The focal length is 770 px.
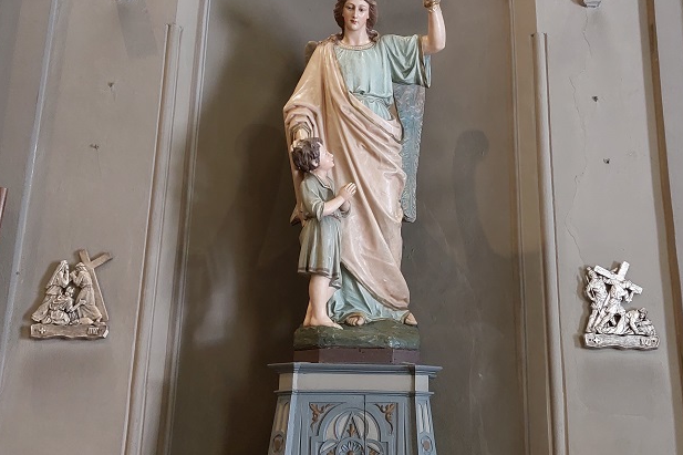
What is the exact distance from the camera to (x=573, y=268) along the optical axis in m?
4.00

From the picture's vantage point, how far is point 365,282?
3.81 m

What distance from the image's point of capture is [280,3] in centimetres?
499

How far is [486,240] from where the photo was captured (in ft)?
14.3

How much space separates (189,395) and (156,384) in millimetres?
281

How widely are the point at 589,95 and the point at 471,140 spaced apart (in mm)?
712

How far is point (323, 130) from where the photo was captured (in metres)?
4.04

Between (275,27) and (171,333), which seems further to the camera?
(275,27)

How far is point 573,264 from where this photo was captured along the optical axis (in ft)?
13.1

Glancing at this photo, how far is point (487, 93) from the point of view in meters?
4.60

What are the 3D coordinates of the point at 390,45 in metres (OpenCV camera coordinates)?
(0.26, -0.98, 4.15)

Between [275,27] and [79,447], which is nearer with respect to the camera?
[79,447]

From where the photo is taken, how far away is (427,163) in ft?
15.4

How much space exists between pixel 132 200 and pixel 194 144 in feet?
1.70

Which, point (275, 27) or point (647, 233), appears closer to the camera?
point (647, 233)

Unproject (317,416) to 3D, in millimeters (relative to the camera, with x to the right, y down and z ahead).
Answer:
(-109, 850, 3427)

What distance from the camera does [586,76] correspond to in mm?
4303

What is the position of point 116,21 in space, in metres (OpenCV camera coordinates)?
(-1.29, -1.18, 4.41)

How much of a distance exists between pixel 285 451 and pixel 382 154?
5.13 ft

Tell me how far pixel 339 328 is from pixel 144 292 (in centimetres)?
107

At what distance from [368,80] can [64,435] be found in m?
2.36
